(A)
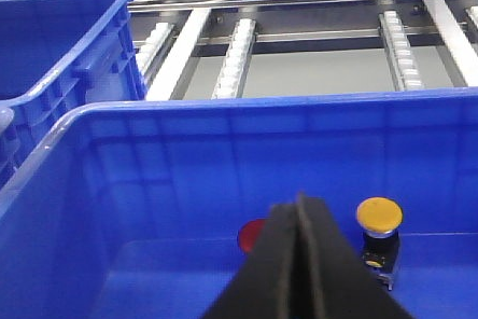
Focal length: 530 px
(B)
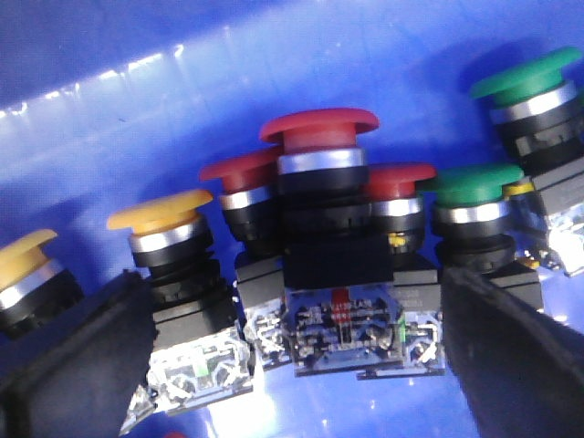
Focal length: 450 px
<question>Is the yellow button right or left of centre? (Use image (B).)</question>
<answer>left</answer>
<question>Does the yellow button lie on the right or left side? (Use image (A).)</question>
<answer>right</answer>
